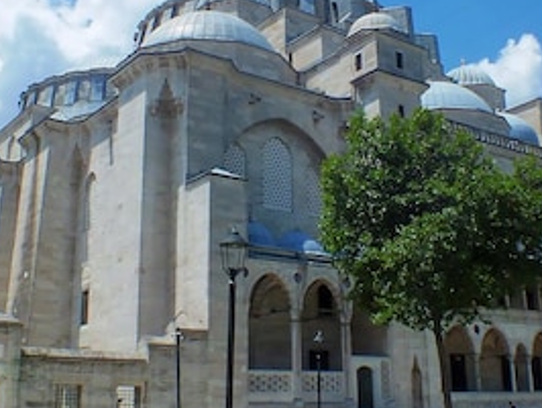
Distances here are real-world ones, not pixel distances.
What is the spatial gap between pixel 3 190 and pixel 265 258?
16.7 meters

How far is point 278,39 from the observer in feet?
141

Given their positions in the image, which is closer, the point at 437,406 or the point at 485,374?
the point at 437,406

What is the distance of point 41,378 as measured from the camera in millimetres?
23539

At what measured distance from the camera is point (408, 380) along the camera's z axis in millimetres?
30511

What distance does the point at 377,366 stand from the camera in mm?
30329

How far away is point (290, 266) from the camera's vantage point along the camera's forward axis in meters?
28.3

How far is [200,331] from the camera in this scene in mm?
26007

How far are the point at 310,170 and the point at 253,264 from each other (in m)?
7.73

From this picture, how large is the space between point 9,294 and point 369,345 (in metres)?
16.3

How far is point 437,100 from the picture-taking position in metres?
43.5

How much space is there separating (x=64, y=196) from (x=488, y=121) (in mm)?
23132

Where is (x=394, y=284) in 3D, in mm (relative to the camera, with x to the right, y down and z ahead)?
(3459, 2222, 22407)

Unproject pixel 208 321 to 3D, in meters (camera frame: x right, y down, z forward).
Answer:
(-1.98, 3.76, 26.49)

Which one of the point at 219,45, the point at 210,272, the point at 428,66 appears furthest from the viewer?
the point at 428,66

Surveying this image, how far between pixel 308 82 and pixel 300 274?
13432 mm

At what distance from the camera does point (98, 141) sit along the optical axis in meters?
34.6

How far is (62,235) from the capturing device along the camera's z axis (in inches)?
1381

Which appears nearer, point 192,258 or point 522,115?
point 192,258

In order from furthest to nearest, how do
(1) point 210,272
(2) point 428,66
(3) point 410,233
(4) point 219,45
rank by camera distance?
1. (2) point 428,66
2. (4) point 219,45
3. (1) point 210,272
4. (3) point 410,233

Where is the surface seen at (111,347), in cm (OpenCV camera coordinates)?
(-573, 512, 2973)

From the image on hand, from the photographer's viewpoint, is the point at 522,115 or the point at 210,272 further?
the point at 522,115

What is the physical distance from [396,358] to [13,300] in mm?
16655
